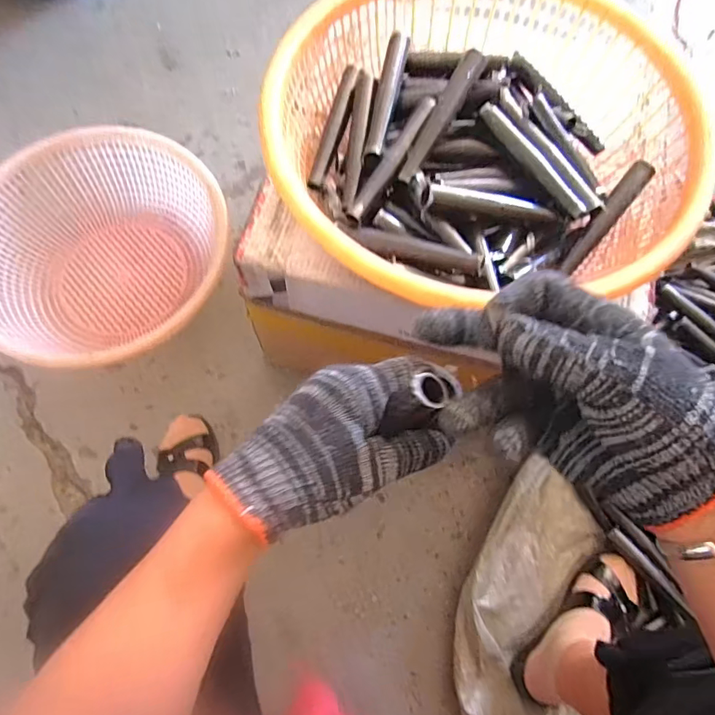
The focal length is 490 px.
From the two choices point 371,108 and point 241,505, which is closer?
point 241,505

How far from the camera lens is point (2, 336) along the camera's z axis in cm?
69.3

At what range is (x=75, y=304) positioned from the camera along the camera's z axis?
32.39 inches

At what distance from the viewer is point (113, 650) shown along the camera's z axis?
207 millimetres

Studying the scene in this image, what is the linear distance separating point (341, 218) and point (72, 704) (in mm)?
423

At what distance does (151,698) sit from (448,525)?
1.905 ft

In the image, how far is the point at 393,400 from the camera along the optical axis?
261 mm

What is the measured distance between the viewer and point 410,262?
469 mm

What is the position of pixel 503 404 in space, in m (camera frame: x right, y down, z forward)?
(0.076, 0.025, 0.257)

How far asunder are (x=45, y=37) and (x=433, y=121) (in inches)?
39.30

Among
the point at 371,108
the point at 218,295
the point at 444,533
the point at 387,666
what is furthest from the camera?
the point at 218,295

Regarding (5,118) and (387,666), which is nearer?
(387,666)

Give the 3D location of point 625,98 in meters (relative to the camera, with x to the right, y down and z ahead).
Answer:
(0.291, -0.280, 0.563)

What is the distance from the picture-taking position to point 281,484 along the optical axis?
235mm

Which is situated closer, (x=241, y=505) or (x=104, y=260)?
(x=241, y=505)

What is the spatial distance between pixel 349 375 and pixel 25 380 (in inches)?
29.23

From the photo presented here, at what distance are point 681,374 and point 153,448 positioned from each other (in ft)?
2.332

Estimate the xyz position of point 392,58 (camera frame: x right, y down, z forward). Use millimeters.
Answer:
(36, -309, 530)

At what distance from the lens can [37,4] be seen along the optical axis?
1.044 meters

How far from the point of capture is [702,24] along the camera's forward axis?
1.119 meters

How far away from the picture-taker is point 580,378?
0.728 feet

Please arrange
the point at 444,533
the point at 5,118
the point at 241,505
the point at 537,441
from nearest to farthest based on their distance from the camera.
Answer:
the point at 241,505
the point at 537,441
the point at 444,533
the point at 5,118

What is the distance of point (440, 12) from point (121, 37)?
79.4 cm
